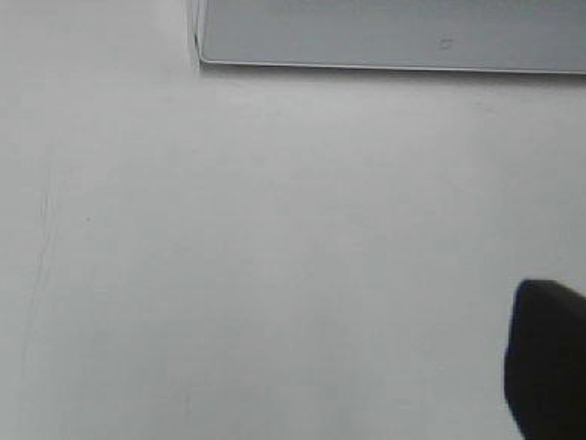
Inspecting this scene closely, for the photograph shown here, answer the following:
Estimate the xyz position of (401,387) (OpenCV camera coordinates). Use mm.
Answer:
(55, 86, 409)

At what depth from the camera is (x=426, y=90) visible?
55.7 cm

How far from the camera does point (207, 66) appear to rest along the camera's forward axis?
0.541m

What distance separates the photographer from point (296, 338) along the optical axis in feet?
1.363

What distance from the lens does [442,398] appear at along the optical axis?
40.9cm

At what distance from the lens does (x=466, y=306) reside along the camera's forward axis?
44.6 centimetres

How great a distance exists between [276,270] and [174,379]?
9.0cm

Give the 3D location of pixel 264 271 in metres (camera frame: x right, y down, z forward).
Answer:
(-0.017, 0.030, 0.439)

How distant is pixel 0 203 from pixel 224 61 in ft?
0.603

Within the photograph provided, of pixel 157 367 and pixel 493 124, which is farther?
pixel 493 124

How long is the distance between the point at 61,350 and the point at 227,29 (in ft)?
0.789

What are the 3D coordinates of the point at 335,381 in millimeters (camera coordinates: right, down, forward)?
(21, 83, 404)

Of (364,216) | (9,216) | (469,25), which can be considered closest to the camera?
(9,216)

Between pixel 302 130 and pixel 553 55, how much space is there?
19.6 cm

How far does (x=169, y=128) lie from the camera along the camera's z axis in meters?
0.498

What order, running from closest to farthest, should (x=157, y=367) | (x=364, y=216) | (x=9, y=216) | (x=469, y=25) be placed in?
(x=157, y=367) → (x=9, y=216) → (x=364, y=216) → (x=469, y=25)

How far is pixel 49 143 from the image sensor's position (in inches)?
18.67

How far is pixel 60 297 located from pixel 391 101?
0.273 meters

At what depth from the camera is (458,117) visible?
1.782ft

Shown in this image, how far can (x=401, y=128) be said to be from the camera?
52.8cm

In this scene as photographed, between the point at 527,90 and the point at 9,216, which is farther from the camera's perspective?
the point at 527,90

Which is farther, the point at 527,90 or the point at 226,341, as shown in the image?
the point at 527,90

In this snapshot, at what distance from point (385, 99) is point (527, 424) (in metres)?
0.438
